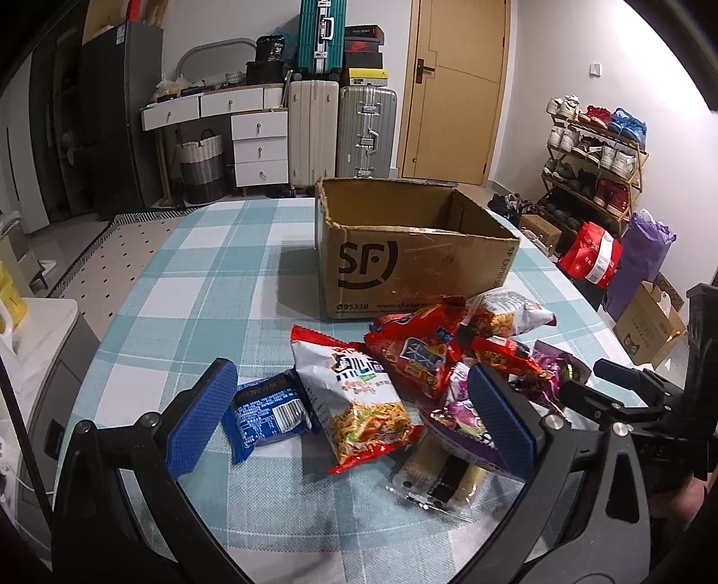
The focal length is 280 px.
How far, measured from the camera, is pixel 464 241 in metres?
0.237

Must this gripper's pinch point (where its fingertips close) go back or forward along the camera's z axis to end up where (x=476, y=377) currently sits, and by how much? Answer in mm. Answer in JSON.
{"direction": "back", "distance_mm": 37}

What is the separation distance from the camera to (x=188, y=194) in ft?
5.220

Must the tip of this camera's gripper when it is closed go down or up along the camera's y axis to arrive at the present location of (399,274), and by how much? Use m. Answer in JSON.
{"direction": "up", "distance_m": 0.046}

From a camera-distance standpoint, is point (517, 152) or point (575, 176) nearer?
point (575, 176)

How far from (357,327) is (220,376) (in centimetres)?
20.4

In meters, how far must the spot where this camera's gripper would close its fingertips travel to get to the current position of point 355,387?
0.046

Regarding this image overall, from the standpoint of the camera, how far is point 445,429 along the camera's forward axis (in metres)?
0.143

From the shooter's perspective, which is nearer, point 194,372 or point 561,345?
point 194,372

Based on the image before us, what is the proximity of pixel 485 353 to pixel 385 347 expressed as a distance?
88 mm

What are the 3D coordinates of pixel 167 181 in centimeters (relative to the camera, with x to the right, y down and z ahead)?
(-130.6, -74.2, 150.7)

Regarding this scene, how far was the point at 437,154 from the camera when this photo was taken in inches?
91.33

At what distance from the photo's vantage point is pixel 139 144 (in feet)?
3.957

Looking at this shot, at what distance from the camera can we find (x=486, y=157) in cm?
239.7

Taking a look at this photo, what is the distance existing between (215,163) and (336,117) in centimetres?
84.9

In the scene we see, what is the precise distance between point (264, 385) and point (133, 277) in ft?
4.354

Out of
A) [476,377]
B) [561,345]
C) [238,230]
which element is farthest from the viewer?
[238,230]

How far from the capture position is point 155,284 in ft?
1.036

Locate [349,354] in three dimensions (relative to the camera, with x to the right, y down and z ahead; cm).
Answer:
(-0.2, 4.7, 19.1)

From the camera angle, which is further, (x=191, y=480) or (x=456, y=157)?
(x=456, y=157)

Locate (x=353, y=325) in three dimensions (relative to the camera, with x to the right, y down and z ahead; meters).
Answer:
(0.001, 0.040, 0.287)

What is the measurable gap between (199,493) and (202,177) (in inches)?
73.34

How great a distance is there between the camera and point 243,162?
1563mm

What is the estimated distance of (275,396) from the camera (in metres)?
0.183

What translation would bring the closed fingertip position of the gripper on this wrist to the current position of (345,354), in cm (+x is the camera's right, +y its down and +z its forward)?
(-0.5, 1.2, 5.7)

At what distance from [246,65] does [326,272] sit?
1.848 m

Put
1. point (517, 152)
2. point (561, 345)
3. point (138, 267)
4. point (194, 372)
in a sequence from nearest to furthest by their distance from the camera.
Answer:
point (194, 372) < point (561, 345) < point (138, 267) < point (517, 152)
